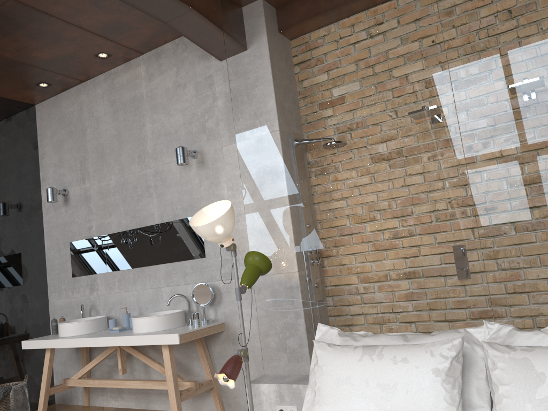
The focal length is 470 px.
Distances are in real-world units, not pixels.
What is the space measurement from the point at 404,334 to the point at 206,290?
203 cm

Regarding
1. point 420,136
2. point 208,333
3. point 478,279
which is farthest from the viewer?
point 208,333

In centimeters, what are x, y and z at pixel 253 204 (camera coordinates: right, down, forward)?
(-13, -1, 313)

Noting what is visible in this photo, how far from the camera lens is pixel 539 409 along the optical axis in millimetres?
1708

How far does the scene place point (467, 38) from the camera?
8.13ft

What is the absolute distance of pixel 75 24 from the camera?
3964 mm

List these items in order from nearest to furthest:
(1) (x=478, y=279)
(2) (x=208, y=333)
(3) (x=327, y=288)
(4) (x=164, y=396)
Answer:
(1) (x=478, y=279) → (3) (x=327, y=288) → (2) (x=208, y=333) → (4) (x=164, y=396)

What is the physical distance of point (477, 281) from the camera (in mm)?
2408

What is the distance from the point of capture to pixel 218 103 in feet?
13.5

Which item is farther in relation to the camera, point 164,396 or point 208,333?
point 164,396

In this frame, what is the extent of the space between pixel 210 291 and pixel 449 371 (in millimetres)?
2376

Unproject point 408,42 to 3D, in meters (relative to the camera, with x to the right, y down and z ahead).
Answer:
(0.75, -0.91, 2.64)

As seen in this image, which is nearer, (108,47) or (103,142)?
(108,47)

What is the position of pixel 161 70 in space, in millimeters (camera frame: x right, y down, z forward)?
(-1062, -1280, 4495)

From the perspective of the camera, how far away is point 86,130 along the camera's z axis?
198 inches

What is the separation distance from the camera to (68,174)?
16.9 ft

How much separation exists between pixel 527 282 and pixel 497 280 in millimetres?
132

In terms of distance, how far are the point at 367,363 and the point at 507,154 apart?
1233 mm

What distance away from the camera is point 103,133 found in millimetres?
4895

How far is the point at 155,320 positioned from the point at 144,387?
693 mm

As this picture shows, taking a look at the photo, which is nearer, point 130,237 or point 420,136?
point 420,136

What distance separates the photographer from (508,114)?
7.76ft

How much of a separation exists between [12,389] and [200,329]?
6.72ft
